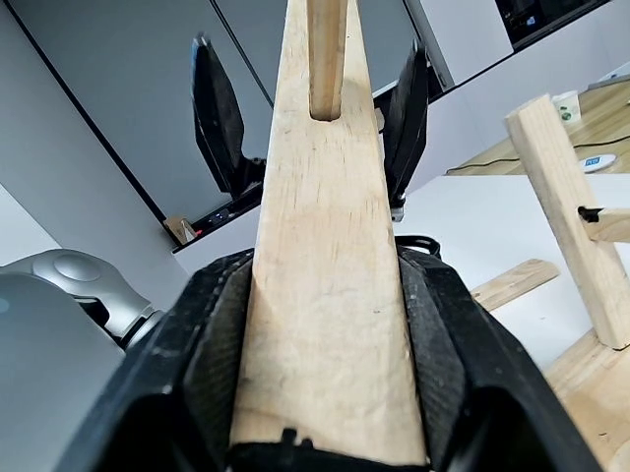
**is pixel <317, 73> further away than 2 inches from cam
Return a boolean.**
True

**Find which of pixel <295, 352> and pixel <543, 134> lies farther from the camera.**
Pixel <543, 134>.

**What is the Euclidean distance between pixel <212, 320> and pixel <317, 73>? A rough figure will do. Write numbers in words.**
Four inches.

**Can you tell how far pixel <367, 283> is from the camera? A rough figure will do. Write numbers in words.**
Three inches.

